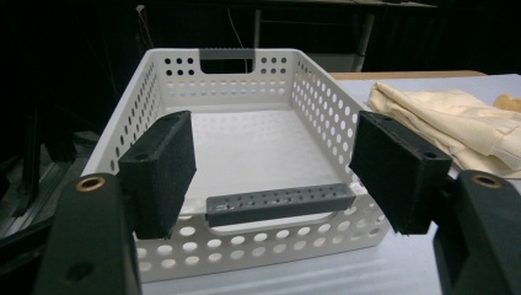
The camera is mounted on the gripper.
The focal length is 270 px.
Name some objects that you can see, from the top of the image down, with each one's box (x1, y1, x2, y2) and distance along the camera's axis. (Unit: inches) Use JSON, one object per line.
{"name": "white plastic basket", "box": [82, 49, 390, 283], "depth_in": 14.4}
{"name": "beige cloth", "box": [369, 82, 521, 178], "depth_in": 11.3}

